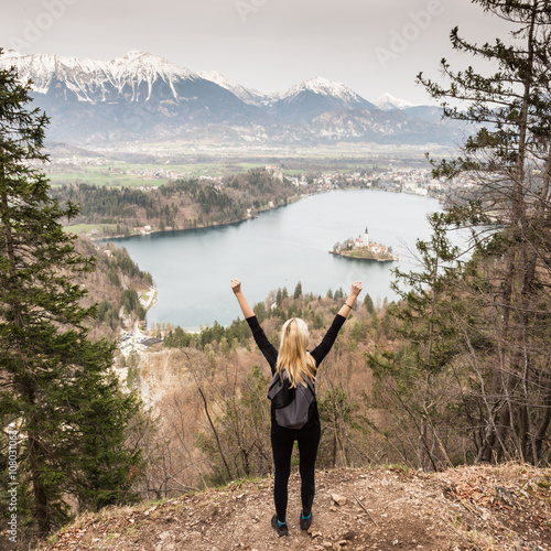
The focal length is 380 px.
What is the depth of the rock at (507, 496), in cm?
320.7
